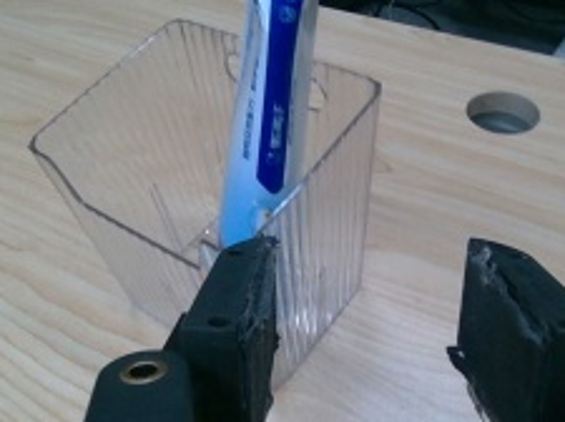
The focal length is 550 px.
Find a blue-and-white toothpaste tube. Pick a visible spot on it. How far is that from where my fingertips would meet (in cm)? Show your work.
Where the fingertips would meet: pixel (368, 295), depth ≈ 11.2 cm
Blue-and-white toothpaste tube: pixel (264, 162), depth ≈ 19.4 cm
Ahead = object depth − fingertip depth = 19.4 − 11.2 = 8.2 cm
Right of the fingertips ≈ -3.0 cm
Down from the fingertips ≈ -4.2 cm
Total distance = √(ahead² + right² + down²) = √(8.2² + (-3.0)² + (-4.2)²) = 9.7 cm
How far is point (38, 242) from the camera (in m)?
0.32
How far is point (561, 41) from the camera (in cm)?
157.8
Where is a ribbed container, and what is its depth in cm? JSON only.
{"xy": [131, 149], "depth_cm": 24.5}
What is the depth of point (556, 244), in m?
0.30
